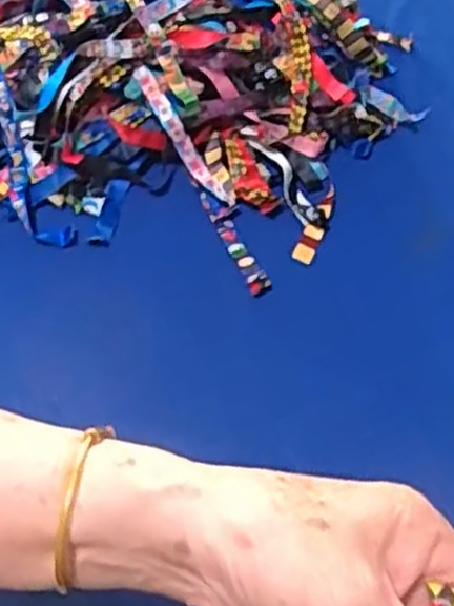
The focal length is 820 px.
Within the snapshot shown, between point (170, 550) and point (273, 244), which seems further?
point (273, 244)

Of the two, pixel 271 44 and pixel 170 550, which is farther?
pixel 271 44

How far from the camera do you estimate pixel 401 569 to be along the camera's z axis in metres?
0.320

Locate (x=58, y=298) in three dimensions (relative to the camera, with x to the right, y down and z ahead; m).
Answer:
(-0.176, -0.007, 0.860)

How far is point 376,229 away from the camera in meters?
0.930

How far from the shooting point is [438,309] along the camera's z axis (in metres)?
0.896

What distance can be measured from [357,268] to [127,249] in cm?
25.0

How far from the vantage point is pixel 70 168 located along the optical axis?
0.876 metres

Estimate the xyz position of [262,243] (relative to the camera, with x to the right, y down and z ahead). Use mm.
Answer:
(38, -67, 903)

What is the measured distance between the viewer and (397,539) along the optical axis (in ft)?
1.055

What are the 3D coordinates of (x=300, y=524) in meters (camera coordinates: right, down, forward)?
(0.025, 0.076, 0.312)

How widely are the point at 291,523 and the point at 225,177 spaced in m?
0.645

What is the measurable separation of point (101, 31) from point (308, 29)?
0.246 metres

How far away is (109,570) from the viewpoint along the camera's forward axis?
0.354 m

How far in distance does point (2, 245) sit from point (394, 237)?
1.415 ft

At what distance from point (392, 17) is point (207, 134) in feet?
1.177

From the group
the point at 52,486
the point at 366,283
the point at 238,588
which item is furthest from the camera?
the point at 366,283

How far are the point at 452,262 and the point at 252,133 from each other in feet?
0.866

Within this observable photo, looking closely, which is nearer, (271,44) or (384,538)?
(384,538)

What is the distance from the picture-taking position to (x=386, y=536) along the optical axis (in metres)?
0.321

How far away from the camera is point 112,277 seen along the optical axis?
0.875m

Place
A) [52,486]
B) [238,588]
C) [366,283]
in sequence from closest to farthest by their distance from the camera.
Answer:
[238,588], [52,486], [366,283]

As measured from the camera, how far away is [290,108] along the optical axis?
3.000ft
